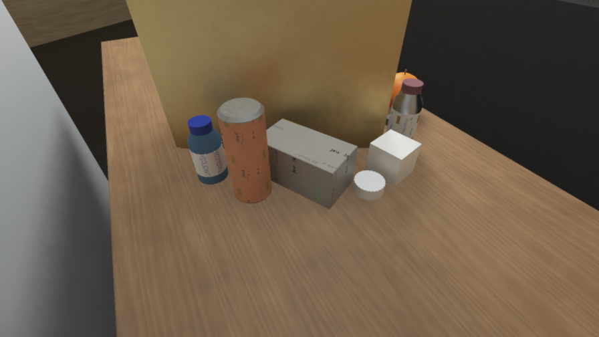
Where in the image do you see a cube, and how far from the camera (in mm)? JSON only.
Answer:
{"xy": [392, 156], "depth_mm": 398}

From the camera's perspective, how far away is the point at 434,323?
0.283 m

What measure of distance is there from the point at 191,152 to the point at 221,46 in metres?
0.146

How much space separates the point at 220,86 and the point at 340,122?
186 mm

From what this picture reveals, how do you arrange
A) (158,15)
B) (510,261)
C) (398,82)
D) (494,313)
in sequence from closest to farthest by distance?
1. (494,313)
2. (510,261)
3. (158,15)
4. (398,82)

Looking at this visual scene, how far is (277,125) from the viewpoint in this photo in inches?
16.87

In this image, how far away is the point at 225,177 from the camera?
1.439 feet

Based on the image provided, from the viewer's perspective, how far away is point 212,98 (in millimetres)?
435

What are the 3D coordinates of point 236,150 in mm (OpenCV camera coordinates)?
(-73, -20, 338)

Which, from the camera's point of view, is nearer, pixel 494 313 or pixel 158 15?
pixel 494 313

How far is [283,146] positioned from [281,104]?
84 millimetres

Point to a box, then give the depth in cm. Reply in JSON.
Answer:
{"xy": [310, 162], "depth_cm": 36.5}

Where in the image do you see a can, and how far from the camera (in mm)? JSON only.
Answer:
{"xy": [246, 148], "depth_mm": 336}

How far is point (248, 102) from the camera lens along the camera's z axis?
338mm

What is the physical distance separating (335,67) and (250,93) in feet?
0.419

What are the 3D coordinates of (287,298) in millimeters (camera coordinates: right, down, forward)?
(-12, 133, 302)

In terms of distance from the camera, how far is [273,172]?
0.419m

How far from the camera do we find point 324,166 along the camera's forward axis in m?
0.358

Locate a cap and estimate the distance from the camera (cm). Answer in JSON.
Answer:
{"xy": [368, 184], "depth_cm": 40.3}

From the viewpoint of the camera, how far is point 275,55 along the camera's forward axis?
15.48 inches

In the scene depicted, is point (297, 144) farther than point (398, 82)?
No
